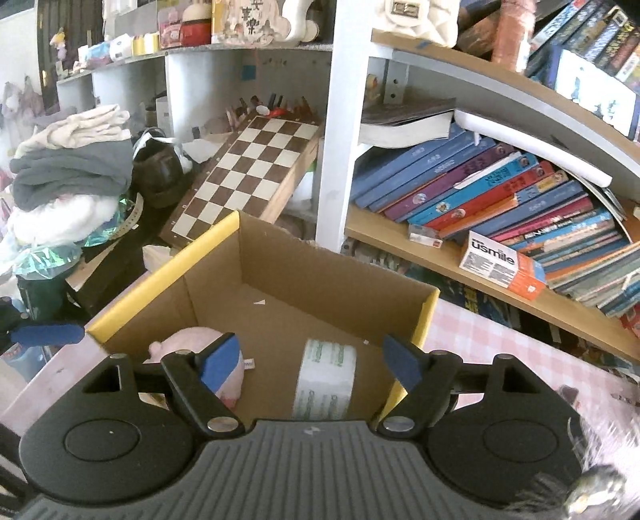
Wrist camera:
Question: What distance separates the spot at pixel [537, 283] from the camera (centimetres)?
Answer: 35.2

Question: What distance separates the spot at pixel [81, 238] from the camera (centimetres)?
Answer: 36.2

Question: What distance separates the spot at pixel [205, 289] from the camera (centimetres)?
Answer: 33.1

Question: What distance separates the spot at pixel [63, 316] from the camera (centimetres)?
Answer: 35.6

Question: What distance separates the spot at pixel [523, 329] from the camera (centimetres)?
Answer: 46.4

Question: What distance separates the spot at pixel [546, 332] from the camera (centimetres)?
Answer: 45.5

